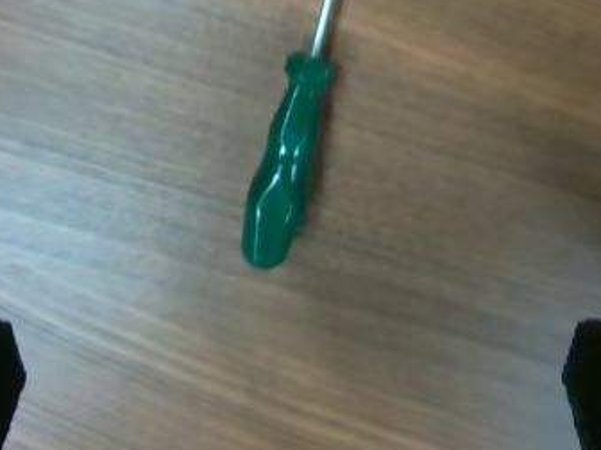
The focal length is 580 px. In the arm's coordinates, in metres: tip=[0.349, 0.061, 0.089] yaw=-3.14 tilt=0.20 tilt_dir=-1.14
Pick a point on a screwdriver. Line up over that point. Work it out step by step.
Screwdriver: pixel (279, 186)
Spot straight below the gripper: (322, 158)
Offset right in the image: about -0.013 m
Offset up in the image: about -0.004 m
Image right, in the arm's axes = (cos(yaw), sin(yaw)) = (cos(-3.14), sin(-3.14)) = (-1.000, -0.002)
Image up, in the arm's axes = (-sin(yaw), cos(yaw)) = (0.002, -1.000)
Move = offset right * image right + offset up * image up = -0.013 * (-1.000, -0.002) + (-0.004) * (0.002, -1.000) = (0.013, 0.004) m
New position = tip + move = (0.349, 0.061) + (0.013, 0.004) = (0.362, 0.065) m
Distance to move = sqrt(0.013^2 + 0.004^2) = 0.014 m
Lined up already (within 0.02 m)? 0.014 < 0.02, so yes
